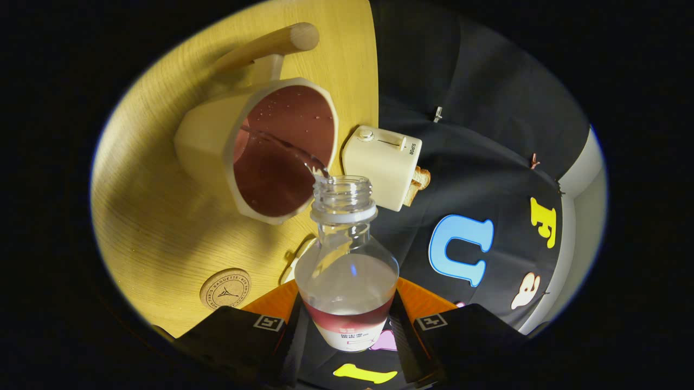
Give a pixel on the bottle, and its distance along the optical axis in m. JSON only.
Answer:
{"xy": [347, 281], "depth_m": 0.085}

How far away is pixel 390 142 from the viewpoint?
1.144 ft

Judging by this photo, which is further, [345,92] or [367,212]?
[345,92]

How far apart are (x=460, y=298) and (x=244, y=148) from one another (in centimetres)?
80.7

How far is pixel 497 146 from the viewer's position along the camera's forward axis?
0.782 metres

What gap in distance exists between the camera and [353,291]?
8.3 cm

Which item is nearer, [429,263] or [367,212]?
[367,212]

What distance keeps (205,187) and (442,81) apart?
1.113 meters

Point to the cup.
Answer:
[265, 151]

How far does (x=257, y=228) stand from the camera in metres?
0.213

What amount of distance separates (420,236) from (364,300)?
0.618m

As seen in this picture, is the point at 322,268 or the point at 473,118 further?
the point at 473,118

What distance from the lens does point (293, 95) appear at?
0.246 feet

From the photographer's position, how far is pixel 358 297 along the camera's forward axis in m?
0.082

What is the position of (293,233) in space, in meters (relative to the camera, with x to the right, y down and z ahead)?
(-0.105, 0.065, 0.309)

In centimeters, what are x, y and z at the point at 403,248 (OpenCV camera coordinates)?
(19.3, 19.9, 62.1)

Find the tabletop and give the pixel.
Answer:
[146, 216]

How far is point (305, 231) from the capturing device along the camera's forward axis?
13.94 inches

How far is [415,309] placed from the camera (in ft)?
0.272
